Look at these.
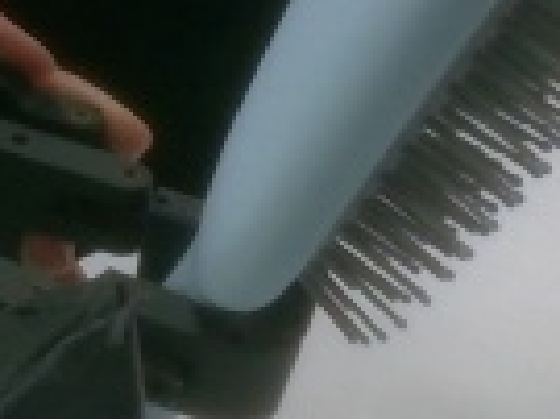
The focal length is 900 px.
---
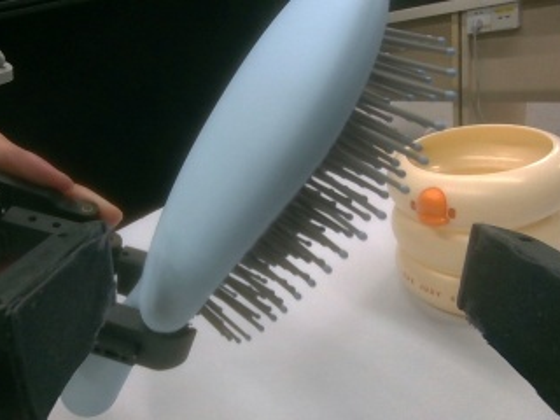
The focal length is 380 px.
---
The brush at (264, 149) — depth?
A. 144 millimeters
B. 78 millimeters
B

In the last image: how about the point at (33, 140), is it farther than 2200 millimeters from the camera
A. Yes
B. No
B

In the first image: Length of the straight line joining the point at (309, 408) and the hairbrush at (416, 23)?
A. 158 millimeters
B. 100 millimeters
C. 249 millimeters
C

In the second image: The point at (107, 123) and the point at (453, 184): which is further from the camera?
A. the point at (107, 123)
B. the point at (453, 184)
A

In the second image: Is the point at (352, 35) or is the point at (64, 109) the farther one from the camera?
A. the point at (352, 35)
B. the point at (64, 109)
B

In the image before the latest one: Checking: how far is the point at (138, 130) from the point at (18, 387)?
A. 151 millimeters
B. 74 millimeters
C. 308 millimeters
A

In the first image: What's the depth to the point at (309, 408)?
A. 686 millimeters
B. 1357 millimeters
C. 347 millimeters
C

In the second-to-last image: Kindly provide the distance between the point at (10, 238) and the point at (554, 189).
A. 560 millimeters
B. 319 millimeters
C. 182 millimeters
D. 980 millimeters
B

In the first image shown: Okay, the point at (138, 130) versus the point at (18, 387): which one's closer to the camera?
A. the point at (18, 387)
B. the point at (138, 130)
A

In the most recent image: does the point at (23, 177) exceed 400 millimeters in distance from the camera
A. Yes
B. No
B

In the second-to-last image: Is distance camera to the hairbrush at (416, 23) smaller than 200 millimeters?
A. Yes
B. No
A

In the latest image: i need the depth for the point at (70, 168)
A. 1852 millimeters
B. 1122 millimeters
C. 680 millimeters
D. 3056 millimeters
B

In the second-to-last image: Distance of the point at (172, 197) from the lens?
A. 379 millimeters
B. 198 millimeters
B

